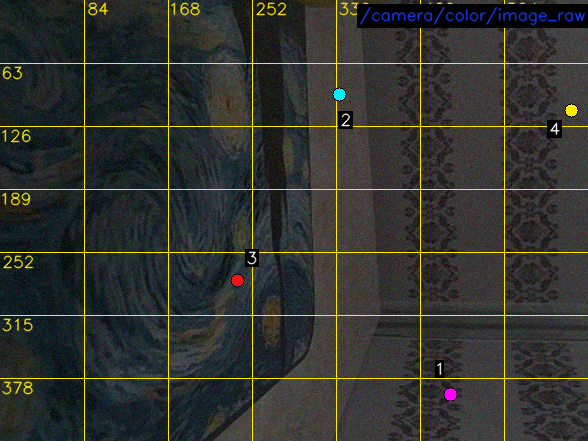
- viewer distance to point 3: 0.128 metres
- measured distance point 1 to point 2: 0.354 metres
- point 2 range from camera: 0.555 metres
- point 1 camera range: 0.625 metres
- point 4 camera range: 0.674 metres
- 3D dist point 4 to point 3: 0.674 metres
